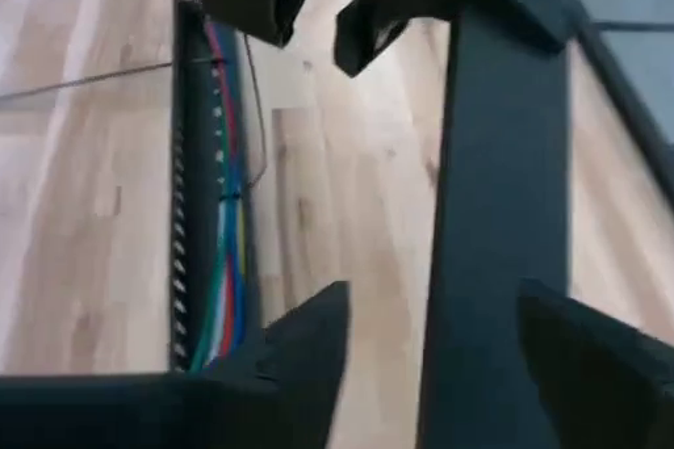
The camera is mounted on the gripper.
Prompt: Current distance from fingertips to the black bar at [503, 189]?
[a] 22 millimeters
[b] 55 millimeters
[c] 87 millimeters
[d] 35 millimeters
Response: b

